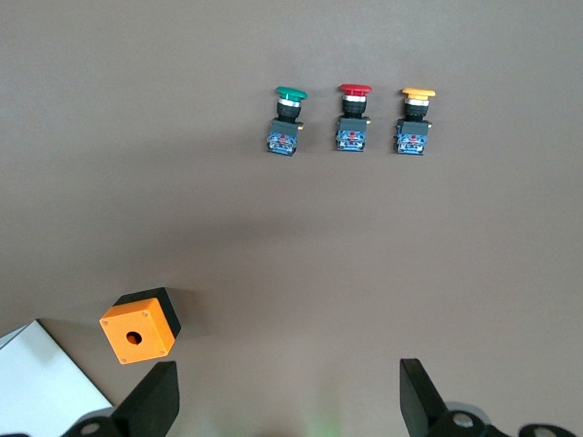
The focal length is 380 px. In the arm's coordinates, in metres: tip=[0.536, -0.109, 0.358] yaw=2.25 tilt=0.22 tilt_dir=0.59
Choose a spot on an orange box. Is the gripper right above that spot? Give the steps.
Orange box: at (141, 327)
Spot straight below the gripper: (307, 184)
Error right in the image ≈ -0.227 m
Error up in the image ≈ -0.181 m
Image right, in the arm's axes = (cos(yaw), sin(yaw)) = (cos(2.25), sin(2.25)) = (-0.628, 0.778)
Image up, in the arm's axes = (-sin(yaw), cos(yaw)) = (-0.778, -0.628)
Move = error right · image right + error up · image up = -0.227 · (-0.628, 0.778) + (-0.181) · (-0.778, -0.628) = (0.283, -0.063) m
New position = tip + move = (0.536, -0.109) + (0.283, -0.063) = (0.819, -0.172) m
Distance to move = √(0.283² + (-0.063)²) = 0.290 m
Lined up (within 0.02 m)? 0.290 ≥ 0.02, so no
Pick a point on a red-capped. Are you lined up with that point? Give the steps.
Red-capped: at (351, 89)
Spot straight below the gripper: (307, 184)
Error right in the image ≈ 0.055 m
Error up in the image ≈ 0.119 m
Image right, in the arm's axes = (cos(yaw), sin(yaw)) = (cos(2.25), sin(2.25)) = (-0.628, 0.778)
Image up, in the arm's axes = (-sin(yaw), cos(yaw)) = (-0.778, -0.628)
Move = error right · image right + error up · image up = 0.055 · (-0.628, 0.778) + 0.119 · (-0.778, -0.628) = (-0.127, -0.032) m
New position = tip + move = (0.536, -0.109) + (-0.127, -0.032) = (0.409, -0.141) m
Distance to move = √((-0.127)² + (-0.032)²) = 0.131 m
Lined up (within 0.02 m)? 0.131 ≥ 0.02, so no
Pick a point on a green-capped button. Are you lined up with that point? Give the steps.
Green-capped button: at (288, 93)
Spot straight below the gripper: (307, 184)
Error right in the image ≈ -0.019 m
Error up in the image ≈ 0.115 m
Image right, in the arm's axes = (cos(yaw), sin(yaw)) = (cos(2.25), sin(2.25)) = (-0.628, 0.778)
Image up, in the arm's axes = (-sin(yaw), cos(yaw)) = (-0.778, -0.628)
Move = error right · image right + error up · image up = -0.019 · (-0.628, 0.778) + 0.115 · (-0.778, -0.628) = (-0.078, -0.087) m
New position = tip + move = (0.536, -0.109) + (-0.078, -0.087) = (0.458, -0.196) m
Distance to move = √((-0.078)² + (-0.087)²) = 0.117 m
Lined up (within 0.02 m)? 0.117 ≥ 0.02, so no
